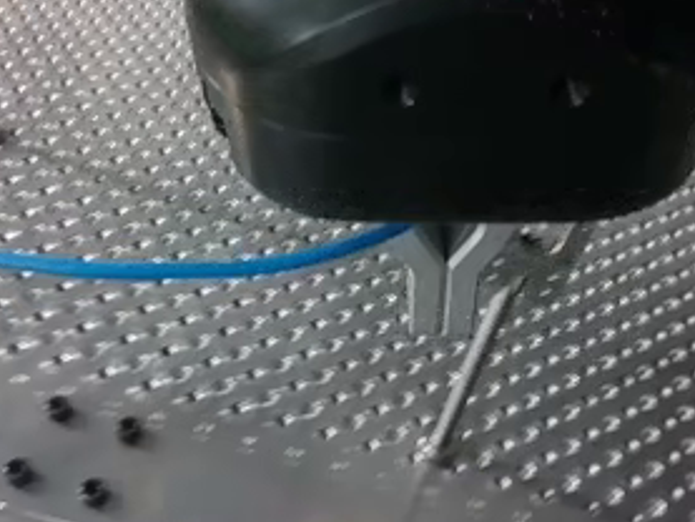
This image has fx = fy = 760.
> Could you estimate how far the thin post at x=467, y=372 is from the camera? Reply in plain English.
It's roughly 30.1 cm from the lens.
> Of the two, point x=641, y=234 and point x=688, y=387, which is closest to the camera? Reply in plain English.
The nearer one is point x=688, y=387.
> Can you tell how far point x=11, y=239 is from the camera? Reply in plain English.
Somewhere near 38.6 cm.
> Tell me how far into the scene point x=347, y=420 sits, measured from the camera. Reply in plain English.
Its depth is about 34.2 cm.
